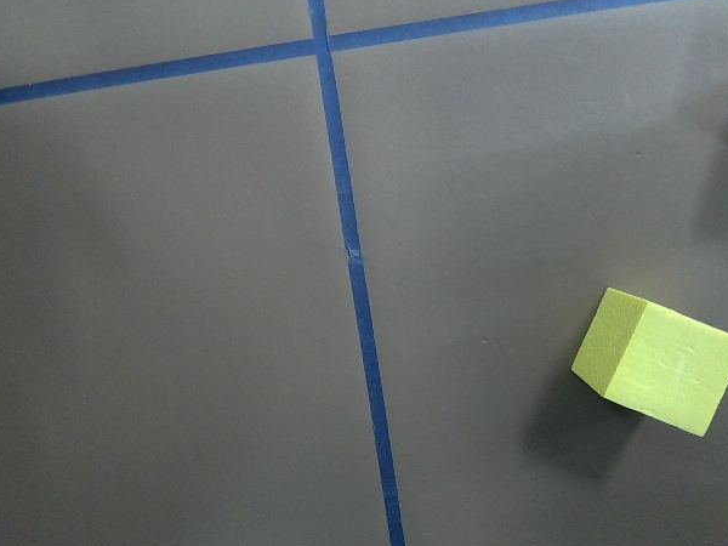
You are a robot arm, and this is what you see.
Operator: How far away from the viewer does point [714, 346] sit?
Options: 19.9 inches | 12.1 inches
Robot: 12.1 inches
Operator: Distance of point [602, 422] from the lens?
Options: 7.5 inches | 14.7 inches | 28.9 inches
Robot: 14.7 inches
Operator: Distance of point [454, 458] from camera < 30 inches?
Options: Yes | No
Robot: Yes
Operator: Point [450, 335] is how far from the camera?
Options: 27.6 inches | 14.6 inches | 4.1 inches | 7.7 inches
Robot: 14.6 inches
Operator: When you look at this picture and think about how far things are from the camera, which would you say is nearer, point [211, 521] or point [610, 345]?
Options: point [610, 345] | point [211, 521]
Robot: point [610, 345]
